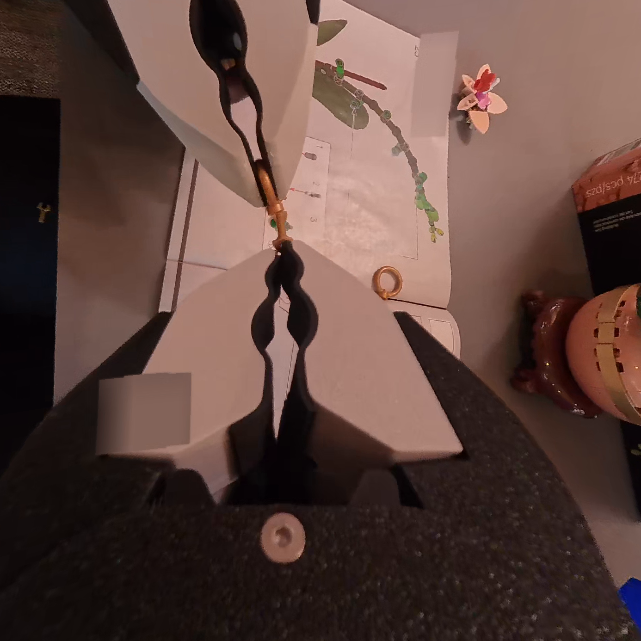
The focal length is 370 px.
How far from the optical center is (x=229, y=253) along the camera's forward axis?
0.192 metres

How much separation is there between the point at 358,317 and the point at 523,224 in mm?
257

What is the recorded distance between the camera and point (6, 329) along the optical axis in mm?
258

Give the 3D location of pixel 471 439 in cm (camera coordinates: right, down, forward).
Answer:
(2.6, 2.0, 7.2)

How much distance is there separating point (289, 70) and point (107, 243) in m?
0.116

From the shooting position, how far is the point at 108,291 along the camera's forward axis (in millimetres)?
166

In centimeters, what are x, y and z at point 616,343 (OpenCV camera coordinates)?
(15.6, 0.9, 21.8)

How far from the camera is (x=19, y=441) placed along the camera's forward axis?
24.4 centimetres

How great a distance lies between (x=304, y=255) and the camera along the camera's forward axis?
0.116 metres

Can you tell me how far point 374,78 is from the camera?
243 millimetres

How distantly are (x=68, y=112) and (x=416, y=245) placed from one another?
0.211 meters

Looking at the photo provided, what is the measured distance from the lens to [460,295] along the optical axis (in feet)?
0.856

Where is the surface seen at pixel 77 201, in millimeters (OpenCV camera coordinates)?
(-116, -57, 162)

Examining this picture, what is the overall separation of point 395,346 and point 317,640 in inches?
2.16

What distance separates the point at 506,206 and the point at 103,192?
274 mm

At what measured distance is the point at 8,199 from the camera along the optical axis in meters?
0.241

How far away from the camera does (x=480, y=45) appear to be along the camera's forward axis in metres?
0.291

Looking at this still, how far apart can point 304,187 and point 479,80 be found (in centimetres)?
15.6
